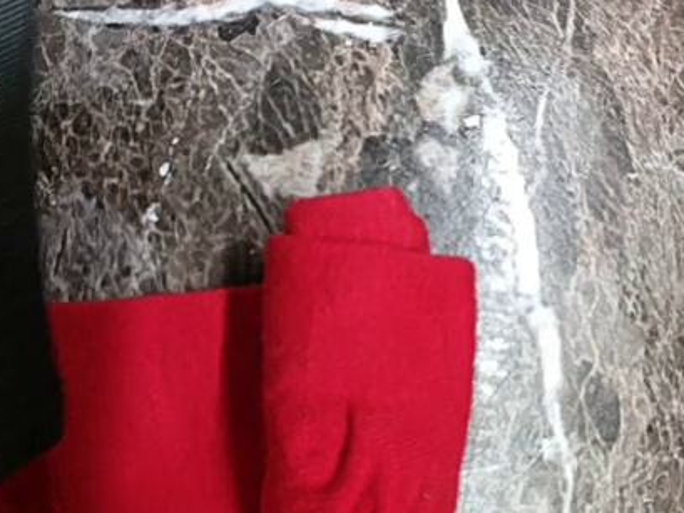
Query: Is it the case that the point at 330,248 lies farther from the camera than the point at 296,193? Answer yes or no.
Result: No
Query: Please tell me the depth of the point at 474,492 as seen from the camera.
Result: Estimated at 103 millimetres.
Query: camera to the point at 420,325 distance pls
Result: It's roughly 86 millimetres from the lens.
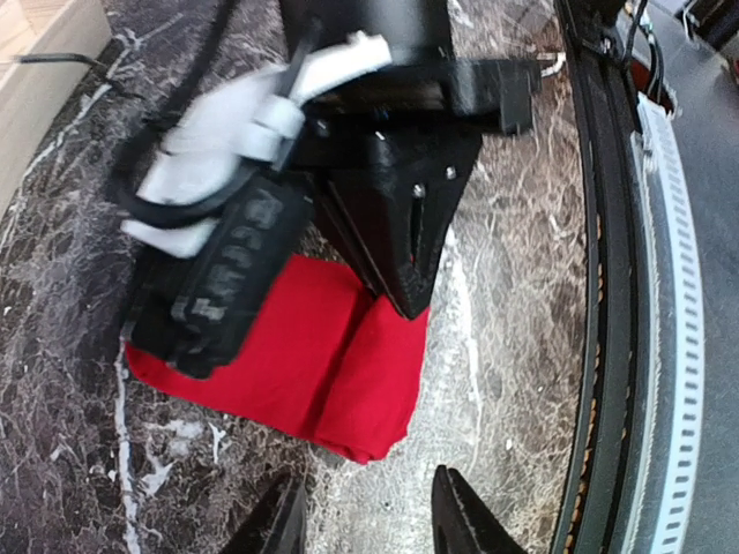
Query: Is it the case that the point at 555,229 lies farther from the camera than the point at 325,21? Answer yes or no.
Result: Yes
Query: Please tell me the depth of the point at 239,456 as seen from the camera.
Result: Estimated at 158 millimetres.
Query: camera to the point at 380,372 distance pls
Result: It's roughly 153 millimetres from the lens.
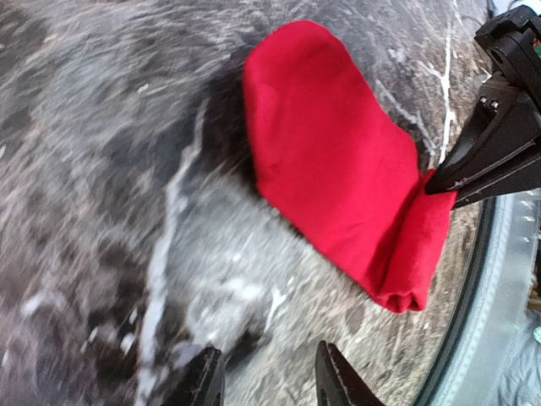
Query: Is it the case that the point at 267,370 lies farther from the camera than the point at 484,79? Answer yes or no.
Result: No
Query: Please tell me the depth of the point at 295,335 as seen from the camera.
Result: Estimated at 114 millimetres.
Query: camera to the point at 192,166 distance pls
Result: It's roughly 92 millimetres from the lens.
